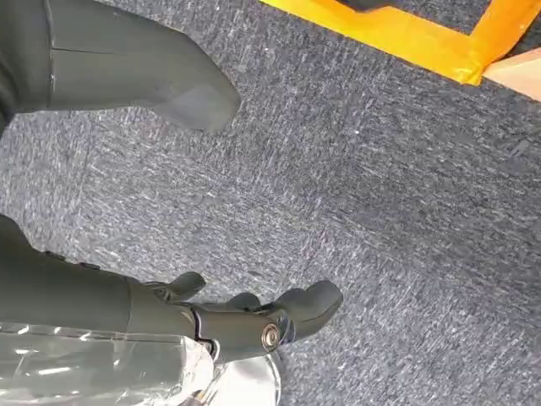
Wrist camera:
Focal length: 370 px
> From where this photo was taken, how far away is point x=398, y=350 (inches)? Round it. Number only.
28
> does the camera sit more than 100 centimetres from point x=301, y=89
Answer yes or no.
no
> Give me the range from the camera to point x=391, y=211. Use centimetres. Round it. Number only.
65
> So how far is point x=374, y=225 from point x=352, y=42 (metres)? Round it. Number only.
0.31
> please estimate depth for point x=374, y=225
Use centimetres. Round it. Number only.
67
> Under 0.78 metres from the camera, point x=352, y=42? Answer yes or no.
yes
